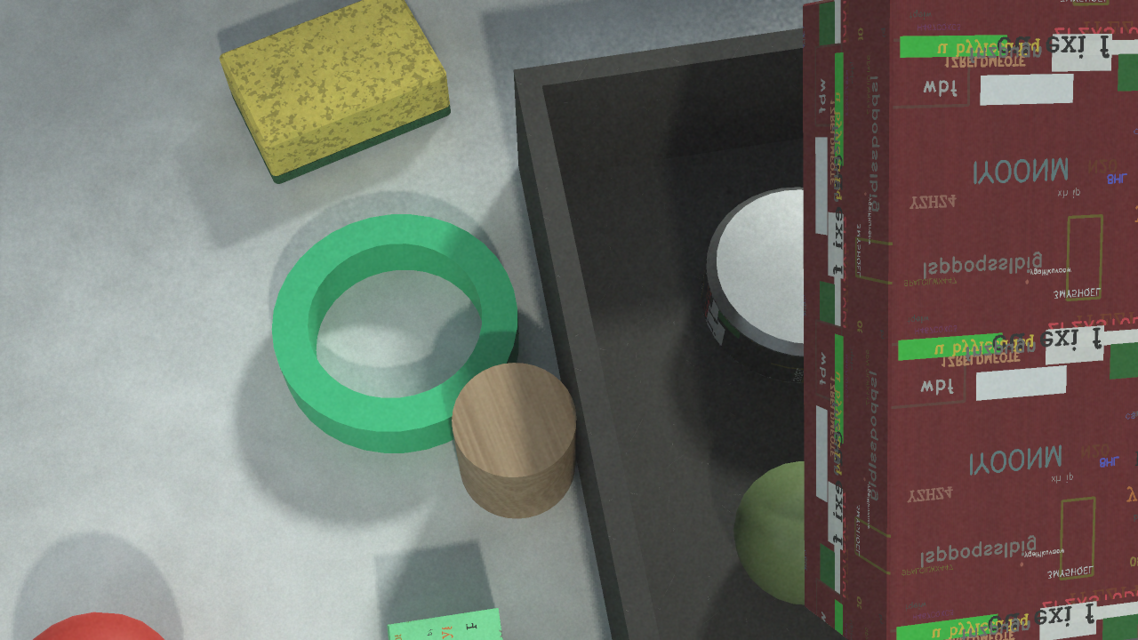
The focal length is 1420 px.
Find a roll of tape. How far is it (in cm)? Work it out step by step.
Location: (362, 261)
Edges: (314, 424), (469, 234)
Size in pixels = sqrt((469 - 314)^2 + (424 - 234)^2) = 245 px
Actual size ≈ 10.9 cm
Distance from the camera = focal length * actual size / size in pixels = 1420 * 10.9 / 245 = 63.2 cm
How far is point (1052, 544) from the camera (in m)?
0.43
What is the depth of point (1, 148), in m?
0.69
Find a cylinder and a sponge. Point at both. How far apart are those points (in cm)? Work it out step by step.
Cylinder: at (516, 439), depth ≈ 56.5 cm
Sponge: at (336, 85), depth ≈ 66.3 cm
Difference in the image plane ≈ 18.0 cm
Depth difference = 66.3 - 56.5 = 9.8 cm
Distance = sqrt(difference in the image plane^2 + depth difference^2) = sqrt(18.0^2 + 9.8^2) = 20.5 cm
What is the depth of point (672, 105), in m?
0.64
